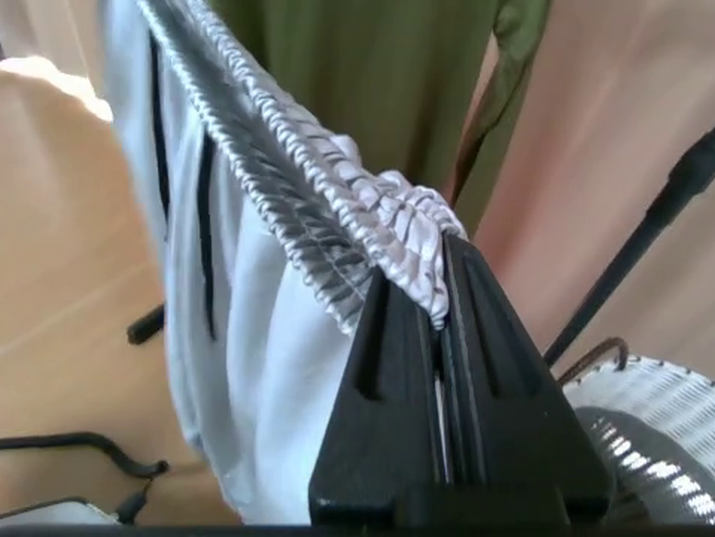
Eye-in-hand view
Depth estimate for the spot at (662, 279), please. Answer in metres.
Roughly 0.781m
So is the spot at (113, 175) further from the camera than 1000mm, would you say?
Yep
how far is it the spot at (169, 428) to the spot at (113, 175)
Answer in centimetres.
Roughly 77.2cm
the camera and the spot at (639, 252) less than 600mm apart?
Yep
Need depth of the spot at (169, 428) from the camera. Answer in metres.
Roughly 0.992m
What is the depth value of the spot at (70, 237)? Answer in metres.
Roughly 1.259m
